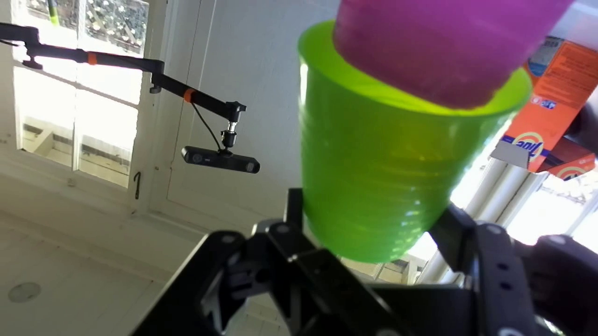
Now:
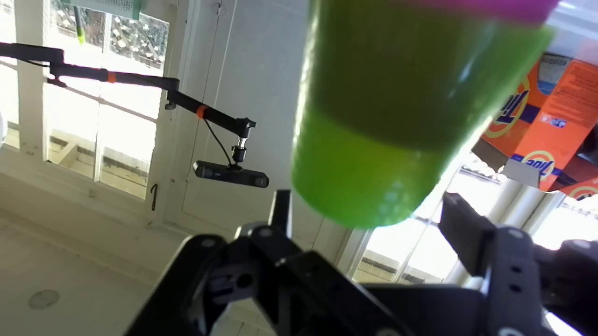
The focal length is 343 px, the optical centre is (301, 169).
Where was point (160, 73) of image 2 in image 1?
[141, 56]
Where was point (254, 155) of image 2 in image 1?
[243, 141]
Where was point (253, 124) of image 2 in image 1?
[243, 108]
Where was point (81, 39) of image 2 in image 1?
[54, 20]
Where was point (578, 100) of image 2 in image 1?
[568, 81]
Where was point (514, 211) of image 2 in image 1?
[498, 192]
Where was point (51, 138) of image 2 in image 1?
[25, 126]
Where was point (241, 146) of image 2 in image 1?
[231, 131]
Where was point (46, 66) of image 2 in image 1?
[20, 46]
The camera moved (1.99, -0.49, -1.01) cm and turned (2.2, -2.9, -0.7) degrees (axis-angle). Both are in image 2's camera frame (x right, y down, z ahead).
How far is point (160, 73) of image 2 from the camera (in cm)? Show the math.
In image 1: (141, 56)
Lens distortion: small
With the camera's turn undone = (141, 56) rotated by (-2.2, 2.9, 0.7) degrees = (165, 71)
Shift in x = 165 - 160 = 5 px, too small to triangulate
Estimated depth ≈ 151.4 cm
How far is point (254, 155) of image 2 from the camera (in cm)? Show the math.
In image 1: (243, 141)
Lens distortion: small
With the camera's turn undone = (243, 141) rotated by (-2.2, 2.9, 0.7) degrees = (261, 154)
Shift in x = 261 - 254 = 7 px, too small to triangulate
Estimated depth ≈ 151.5 cm
